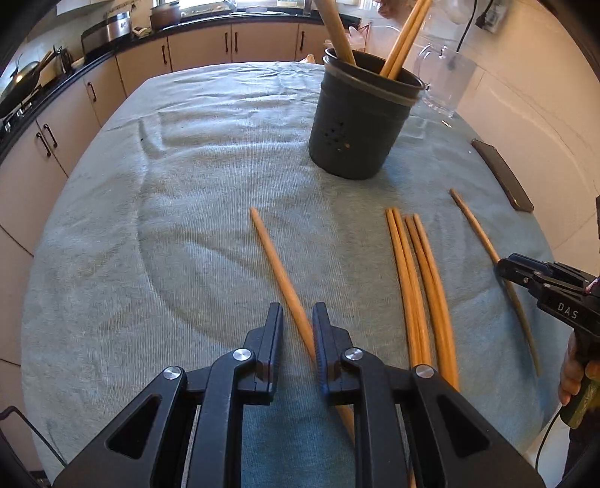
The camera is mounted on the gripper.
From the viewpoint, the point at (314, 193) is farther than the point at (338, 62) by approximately 0.068 m.
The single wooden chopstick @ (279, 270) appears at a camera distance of 0.145 m.
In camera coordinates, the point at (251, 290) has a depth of 0.138 m.
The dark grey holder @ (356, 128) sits 0.150 m from the camera.
